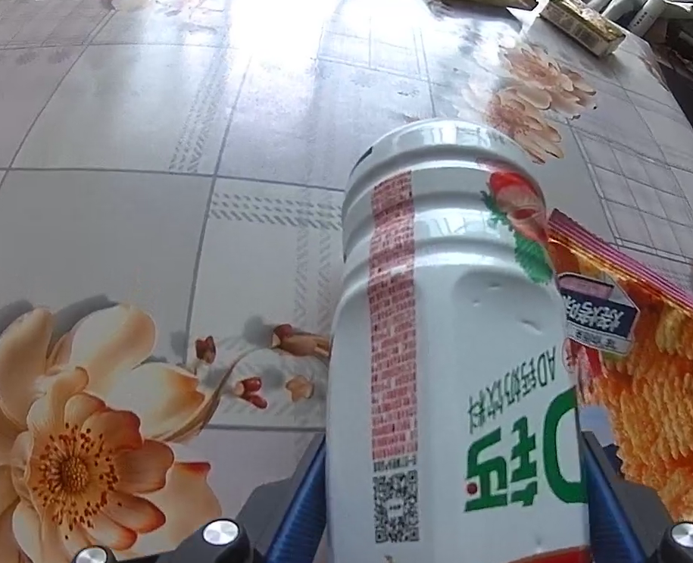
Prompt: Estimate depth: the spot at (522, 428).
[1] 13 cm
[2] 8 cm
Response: 2

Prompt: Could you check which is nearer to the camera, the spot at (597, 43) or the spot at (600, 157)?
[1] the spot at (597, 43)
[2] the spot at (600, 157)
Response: 2

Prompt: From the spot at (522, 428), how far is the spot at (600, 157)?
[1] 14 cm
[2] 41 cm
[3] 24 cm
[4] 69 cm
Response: 3

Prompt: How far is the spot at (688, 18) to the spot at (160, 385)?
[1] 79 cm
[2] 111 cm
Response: 2

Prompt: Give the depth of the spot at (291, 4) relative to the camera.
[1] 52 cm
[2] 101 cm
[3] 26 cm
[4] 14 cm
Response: 3

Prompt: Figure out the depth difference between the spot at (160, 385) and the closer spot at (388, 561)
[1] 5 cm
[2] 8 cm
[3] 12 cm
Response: 1

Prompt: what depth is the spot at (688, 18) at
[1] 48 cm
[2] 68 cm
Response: 2

